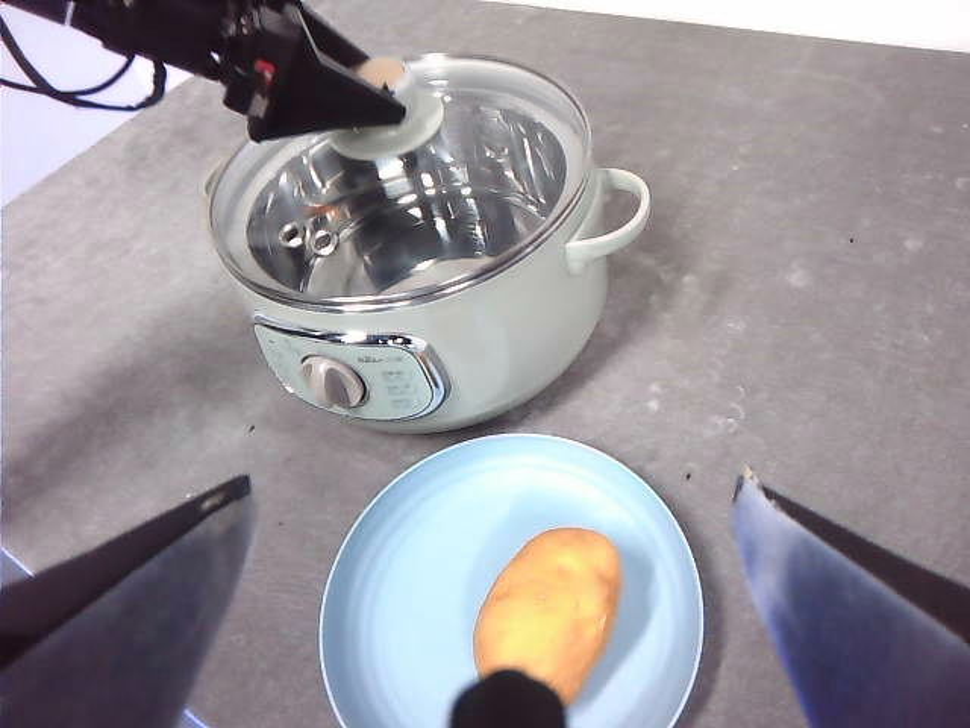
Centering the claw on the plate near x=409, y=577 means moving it 0.050 m left and 0.186 m down.
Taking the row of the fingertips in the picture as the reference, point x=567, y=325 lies above it.
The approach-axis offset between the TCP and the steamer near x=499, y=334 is 0.249 m.
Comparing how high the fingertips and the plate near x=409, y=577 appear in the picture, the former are higher.
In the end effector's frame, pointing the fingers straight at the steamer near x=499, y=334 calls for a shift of 0.002 m right and 0.052 m down.
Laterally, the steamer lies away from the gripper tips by 0.002 m right.
